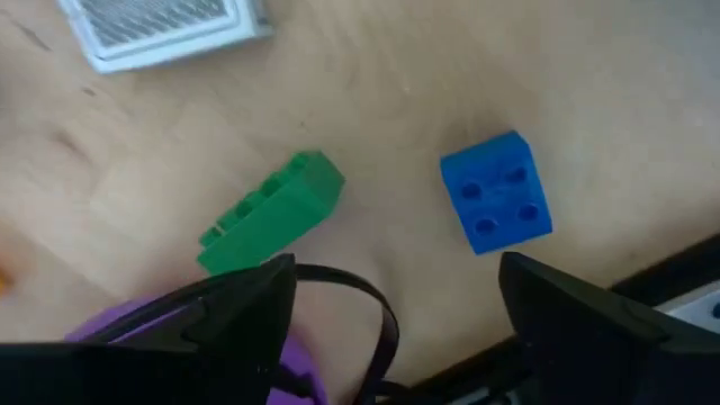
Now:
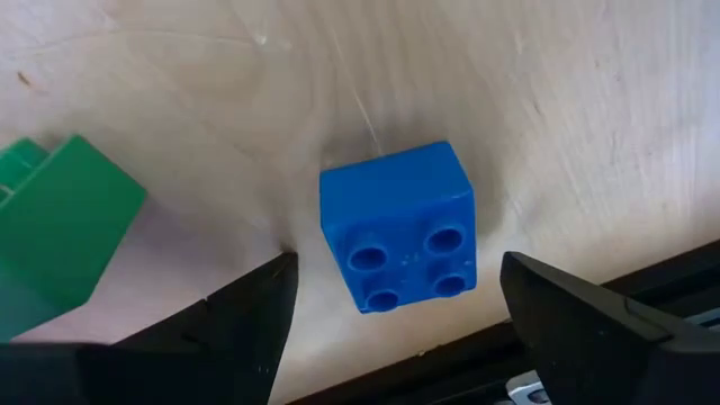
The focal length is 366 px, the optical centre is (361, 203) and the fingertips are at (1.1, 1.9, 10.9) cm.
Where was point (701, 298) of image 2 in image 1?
out of view
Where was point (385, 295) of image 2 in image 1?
[485, 221]
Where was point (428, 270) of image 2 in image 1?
[510, 201]
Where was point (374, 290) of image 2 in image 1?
[478, 217]
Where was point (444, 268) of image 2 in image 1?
[521, 198]
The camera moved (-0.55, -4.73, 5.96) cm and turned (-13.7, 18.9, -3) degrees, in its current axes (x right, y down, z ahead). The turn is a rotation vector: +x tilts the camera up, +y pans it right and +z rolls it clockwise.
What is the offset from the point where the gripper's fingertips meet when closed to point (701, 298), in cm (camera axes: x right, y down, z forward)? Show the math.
Same point in image 1: out of view, so can't triangulate
Depth by eye ≈ 12.5 cm
Right of the camera ≈ 11.8 cm
Down from the camera ≈ 3.3 cm
Offset = (right, down, depth) - fingertips = (11.8, 3.3, 12.5) - (1.1, 1.9, 10.9) = (10.7, 1.4, 1.6) cm
Between the fingers? no
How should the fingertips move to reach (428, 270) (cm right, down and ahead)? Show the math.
Same point in image 1: (510, 201)
Lens distortion: small
Without the rotation = (510, 201) rotated by (13.7, -18.9, 3) degrees = (386, 119)
Disparity in y = 119 - 270 = -151 px
Pixels from centre = 119 - 203 = -84 px
Depth = (focal length * move down - pixels from centre * move ahead) / disparity = (366 * (-4.73) - (-84) * 5.96) / (-151) = (-1731.18 - (-500.64)) / (-151) = -1230.54 / (-151) = 8.1 cm
Right of the camera = (x - centre x) * depth / focal length = (428 - 361) * 8.1 / 366 = 1.5 cm
Down from the camera = (y - centre y) * depth / focal length = (270 - 203) * 8.1 / 366 = 1.5 cm
Offset = (right, down, depth) - fingertips = (1.5, 1.5, 8.1) - (1.1, 1.9, 10.9) = (0.4, -0.4, -2.8) cm
Between the fingers? maybe
